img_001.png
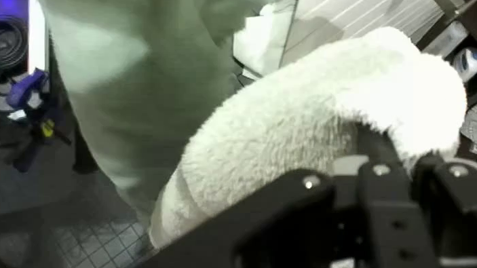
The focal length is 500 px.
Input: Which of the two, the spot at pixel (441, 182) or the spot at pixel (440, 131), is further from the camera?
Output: The spot at pixel (440, 131).
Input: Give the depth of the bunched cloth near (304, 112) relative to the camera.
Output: 15.7 cm.
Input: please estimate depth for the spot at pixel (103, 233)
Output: 166.7 cm.
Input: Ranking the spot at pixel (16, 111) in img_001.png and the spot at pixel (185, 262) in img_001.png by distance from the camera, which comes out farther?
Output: The spot at pixel (16, 111) in img_001.png.
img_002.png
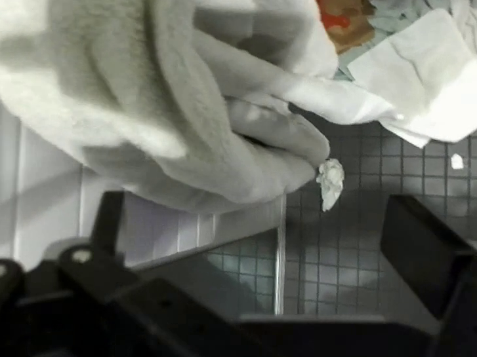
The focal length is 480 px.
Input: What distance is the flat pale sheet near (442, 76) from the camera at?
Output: 133.8 cm.
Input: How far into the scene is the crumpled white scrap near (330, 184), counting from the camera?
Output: 148.9 cm.
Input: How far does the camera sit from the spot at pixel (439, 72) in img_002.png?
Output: 133.6 cm.
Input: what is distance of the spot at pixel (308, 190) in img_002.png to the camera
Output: 152.5 cm.
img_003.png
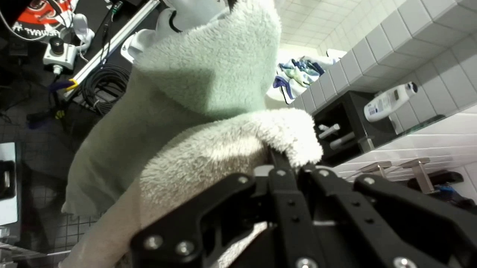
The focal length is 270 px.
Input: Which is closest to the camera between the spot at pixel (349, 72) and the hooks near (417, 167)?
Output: The hooks near (417, 167).
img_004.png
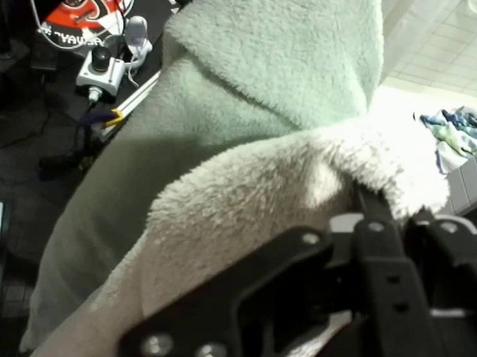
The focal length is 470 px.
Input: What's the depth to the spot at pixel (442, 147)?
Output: 166.5 cm.
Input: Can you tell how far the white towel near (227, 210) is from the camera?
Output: 16.1 cm.
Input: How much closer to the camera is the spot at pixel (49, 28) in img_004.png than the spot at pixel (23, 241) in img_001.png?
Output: 57.4 cm.
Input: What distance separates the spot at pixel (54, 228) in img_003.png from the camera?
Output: 134.9 cm.
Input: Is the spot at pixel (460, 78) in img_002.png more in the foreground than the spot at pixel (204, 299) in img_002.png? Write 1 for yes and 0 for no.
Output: 1
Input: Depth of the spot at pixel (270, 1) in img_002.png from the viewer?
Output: 29.8 cm.
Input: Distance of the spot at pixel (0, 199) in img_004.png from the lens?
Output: 169.1 cm.
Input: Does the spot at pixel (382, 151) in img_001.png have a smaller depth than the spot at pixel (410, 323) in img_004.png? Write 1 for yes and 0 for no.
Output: 0
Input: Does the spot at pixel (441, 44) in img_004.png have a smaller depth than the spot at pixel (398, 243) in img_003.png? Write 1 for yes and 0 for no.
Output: 0
